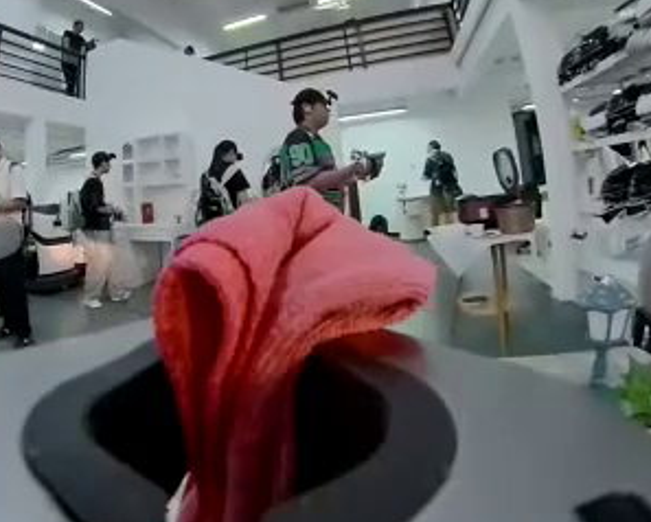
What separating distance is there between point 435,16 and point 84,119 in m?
6.084

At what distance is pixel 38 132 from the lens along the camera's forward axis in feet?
11.041

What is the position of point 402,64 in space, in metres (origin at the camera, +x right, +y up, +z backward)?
(1.342, 2.962, -4.628)

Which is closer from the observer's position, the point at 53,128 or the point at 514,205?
the point at 514,205

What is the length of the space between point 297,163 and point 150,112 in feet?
10.218

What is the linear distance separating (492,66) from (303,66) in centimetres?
301.1

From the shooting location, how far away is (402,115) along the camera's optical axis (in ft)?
18.151

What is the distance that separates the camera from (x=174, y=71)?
3524 mm

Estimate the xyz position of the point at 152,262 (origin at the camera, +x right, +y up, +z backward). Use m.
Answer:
(-2.310, -0.117, -4.184)

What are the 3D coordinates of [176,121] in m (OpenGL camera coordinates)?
(-1.911, 1.736, -3.699)

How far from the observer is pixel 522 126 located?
617.7 cm

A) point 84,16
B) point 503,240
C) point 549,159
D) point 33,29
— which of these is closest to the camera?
point 503,240

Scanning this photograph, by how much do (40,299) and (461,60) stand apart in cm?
642.7

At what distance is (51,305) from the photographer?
292.7 centimetres

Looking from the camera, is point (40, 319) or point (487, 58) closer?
point (40, 319)

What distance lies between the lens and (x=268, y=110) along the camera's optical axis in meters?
3.602

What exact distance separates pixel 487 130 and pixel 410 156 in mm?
1449

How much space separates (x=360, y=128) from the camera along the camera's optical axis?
5673 mm

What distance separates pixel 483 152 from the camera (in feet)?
18.132

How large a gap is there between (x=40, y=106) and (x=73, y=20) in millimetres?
2498

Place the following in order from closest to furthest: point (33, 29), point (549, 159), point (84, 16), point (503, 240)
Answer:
1. point (503, 240)
2. point (549, 159)
3. point (33, 29)
4. point (84, 16)

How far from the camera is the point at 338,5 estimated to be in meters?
6.811

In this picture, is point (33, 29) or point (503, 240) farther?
point (33, 29)
